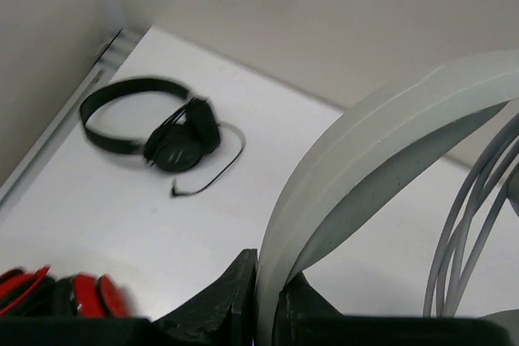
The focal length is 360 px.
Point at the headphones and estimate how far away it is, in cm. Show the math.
Position in the image: (177, 145)
Endpoints: (87, 97), (219, 144)
Size in the image = sqrt((219 - 87)**2 + (144 - 97)**2) = 140 px
Physical size ~ 18.4 cm
Distance from the camera = focal length * physical size / size in the image = 360 * 18.4 / 140 = 47.3 cm
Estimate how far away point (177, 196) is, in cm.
49.1
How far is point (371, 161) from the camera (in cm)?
8.9
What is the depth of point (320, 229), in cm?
10.2
